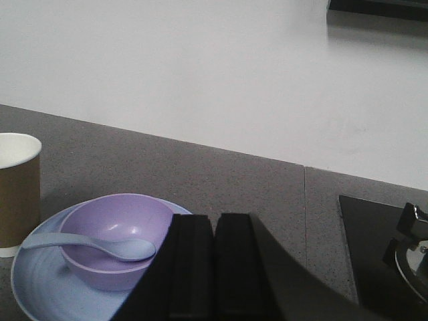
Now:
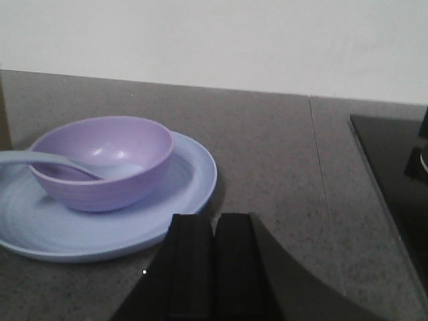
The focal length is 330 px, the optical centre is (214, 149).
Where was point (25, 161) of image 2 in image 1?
[57, 244]
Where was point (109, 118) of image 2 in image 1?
[126, 195]
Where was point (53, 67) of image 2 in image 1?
[74, 113]
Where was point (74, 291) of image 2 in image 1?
out of view
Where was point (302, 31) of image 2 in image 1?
[303, 111]
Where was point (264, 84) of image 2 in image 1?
[265, 151]
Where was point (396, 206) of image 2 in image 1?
[366, 305]
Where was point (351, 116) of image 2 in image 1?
[340, 196]
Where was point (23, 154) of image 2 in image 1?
[55, 237]
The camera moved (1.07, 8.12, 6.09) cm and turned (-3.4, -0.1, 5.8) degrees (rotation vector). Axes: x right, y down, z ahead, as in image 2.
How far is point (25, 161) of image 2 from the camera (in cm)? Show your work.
Match in image 1: (57, 244)
Lens distortion: small
With the camera's turn undone = (57, 244) rotated by (3.4, 0.1, -5.8) degrees = (70, 238)
Parallax in y = 238 - 161 = 77 px
Pixels from centre = 238 - 149 = 89 px
Depth = (focal length * move down - pixels from centre * move ahead) / parallax = (330 * 8.12 - 89 * 6.09) / 77 = (2679.6 - 542.01) / 77 = 2137.59 / 77 = 27.8 cm
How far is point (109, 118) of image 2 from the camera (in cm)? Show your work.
Match in image 1: (126, 195)
Lens distortion: small
With the camera's turn undone = (126, 195) rotated by (3.4, 0.1, -5.8) degrees = (131, 184)
Parallax in y = 184 - 118 = 66 px
Pixels from centre = 184 - 149 = 35 px
Depth = (focal length * move down - pixels from centre * move ahead) / parallax = (330 * 8.12 - 35 * 6.09) / 66 = (2679.6 - 213.15) / 66 = 2466.45 / 66 = 37.4 cm
